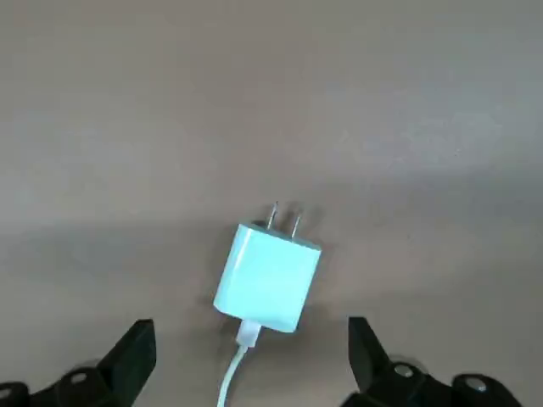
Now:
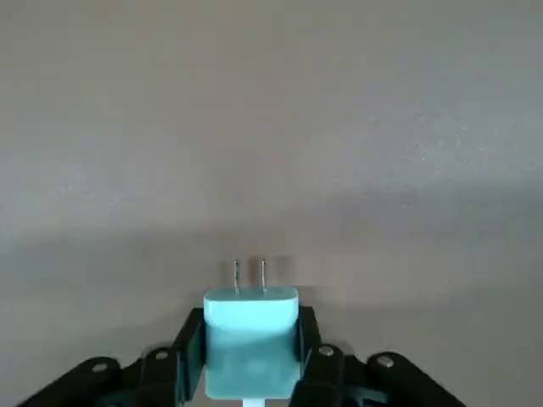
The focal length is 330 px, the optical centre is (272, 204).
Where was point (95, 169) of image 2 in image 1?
[107, 125]
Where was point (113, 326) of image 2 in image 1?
[128, 269]
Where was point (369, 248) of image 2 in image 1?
[362, 196]
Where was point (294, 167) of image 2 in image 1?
[292, 121]
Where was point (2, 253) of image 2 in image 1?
[26, 204]
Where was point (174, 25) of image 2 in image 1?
out of view
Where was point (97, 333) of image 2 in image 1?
[114, 276]
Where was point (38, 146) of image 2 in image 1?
[54, 105]
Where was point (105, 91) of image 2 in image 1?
[114, 52]
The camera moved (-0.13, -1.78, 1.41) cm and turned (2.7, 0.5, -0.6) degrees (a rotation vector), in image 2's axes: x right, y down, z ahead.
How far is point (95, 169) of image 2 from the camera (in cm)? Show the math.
Match in image 1: (107, 125)
Lens distortion: small
With the camera's turn undone = (107, 125) rotated by (-2.7, -0.5, 0.6) degrees = (106, 139)
Parallax in y = 139 - 169 = -30 px
Pixels from centre = 139 - 204 = -65 px
Depth = (focal length * move down - pixels from centre * move ahead) / parallax = (330 * (-1.78) - (-65) * 1.41) / (-30) = (-587.4 - (-91.65)) / (-30) = -495.75 / (-30) = 16.5 cm
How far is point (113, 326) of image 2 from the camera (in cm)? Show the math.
Match in image 1: (128, 269)
Lens distortion: small
With the camera's turn undone = (128, 269) rotated by (-2.7, -0.5, 0.6) degrees = (122, 284)
Parallax in y = 284 - 326 = -42 px
Pixels from centre = 284 - 204 = 80 px
Depth = (focal length * move down - pixels from centre * move ahead) / parallax = (330 * (-1.78) - 80 * 1.41) / (-42) = (-587.4 - 112.8) / (-42) = -700.2 / (-42) = 16.7 cm
